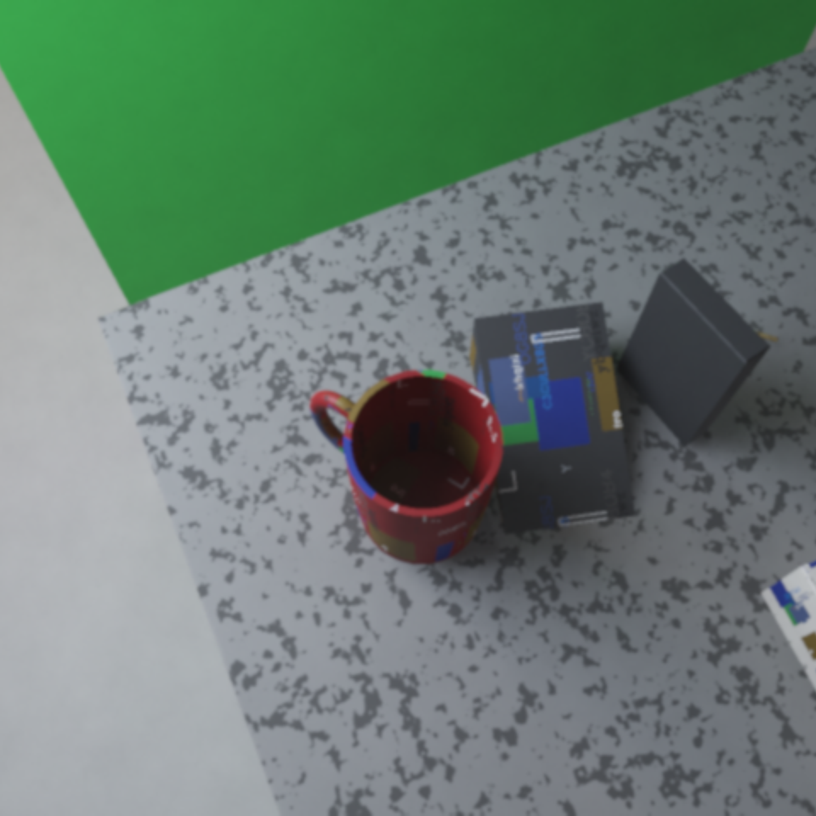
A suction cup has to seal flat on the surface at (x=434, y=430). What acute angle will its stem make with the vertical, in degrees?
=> 88
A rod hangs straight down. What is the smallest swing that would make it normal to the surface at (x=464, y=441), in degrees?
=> 88
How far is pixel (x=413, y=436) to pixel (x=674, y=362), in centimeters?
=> 16
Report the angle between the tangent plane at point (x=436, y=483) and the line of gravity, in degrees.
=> 90
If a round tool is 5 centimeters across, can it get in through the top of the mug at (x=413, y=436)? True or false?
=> True.
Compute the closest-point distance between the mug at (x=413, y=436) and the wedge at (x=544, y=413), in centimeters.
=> 1
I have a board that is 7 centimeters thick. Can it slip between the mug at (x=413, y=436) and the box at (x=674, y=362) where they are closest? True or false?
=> True.
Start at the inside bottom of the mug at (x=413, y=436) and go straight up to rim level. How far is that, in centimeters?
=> 10
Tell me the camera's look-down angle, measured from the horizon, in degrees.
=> 65
